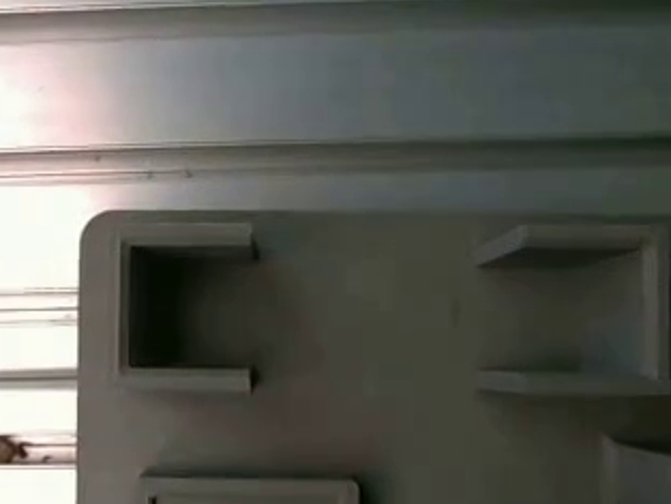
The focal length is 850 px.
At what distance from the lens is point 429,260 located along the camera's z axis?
0.23 meters

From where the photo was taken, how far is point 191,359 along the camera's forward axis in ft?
0.74

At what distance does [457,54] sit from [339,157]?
0.142ft

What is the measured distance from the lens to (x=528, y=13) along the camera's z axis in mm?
252

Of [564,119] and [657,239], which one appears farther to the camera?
[564,119]

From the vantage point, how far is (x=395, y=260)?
0.767 feet

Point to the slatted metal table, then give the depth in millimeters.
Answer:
(397, 52), 247 millimeters

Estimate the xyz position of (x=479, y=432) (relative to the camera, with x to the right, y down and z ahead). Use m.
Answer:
(0.038, 0.049, 0.231)

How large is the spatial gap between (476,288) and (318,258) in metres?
0.04

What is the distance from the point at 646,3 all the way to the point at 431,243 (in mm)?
92

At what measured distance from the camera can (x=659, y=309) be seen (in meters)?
0.20

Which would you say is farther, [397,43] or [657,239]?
[397,43]

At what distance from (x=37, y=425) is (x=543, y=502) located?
14.1 cm

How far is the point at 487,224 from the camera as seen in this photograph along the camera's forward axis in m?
0.24

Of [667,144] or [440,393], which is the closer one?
[440,393]

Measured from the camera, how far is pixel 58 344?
9.05 inches

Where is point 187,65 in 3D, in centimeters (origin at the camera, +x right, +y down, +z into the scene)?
(-4.2, -5.2, 24.2)

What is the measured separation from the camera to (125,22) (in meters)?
0.24
